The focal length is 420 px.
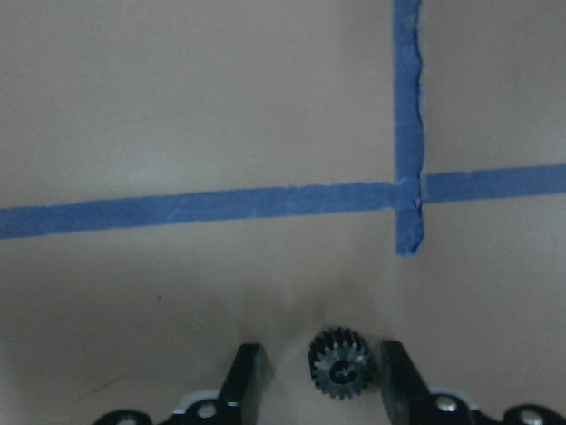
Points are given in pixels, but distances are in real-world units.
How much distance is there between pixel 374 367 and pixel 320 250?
0.05 m

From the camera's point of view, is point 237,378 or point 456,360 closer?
point 237,378

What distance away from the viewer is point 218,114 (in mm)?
134

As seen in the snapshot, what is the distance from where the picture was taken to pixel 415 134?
137mm

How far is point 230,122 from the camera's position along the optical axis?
5.30 inches

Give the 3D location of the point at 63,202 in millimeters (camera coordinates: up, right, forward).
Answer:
(3, -72, 138)

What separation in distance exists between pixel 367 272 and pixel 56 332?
11.0 centimetres

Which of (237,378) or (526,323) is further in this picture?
(526,323)

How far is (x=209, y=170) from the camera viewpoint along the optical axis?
0.451ft

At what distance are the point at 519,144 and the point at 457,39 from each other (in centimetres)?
4.0

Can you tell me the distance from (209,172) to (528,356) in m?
0.13

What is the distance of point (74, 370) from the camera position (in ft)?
0.49

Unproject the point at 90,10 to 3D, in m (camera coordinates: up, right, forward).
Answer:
(0.061, -0.058, 0.127)

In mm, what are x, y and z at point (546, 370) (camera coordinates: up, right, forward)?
(-59, 98, 155)

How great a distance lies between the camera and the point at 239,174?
0.14 metres

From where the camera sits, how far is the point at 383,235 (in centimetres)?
14.3

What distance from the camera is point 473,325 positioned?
0.15 metres

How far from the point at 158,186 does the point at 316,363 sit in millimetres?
80

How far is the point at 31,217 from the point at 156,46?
0.227ft

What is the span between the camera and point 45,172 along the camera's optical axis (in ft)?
0.45
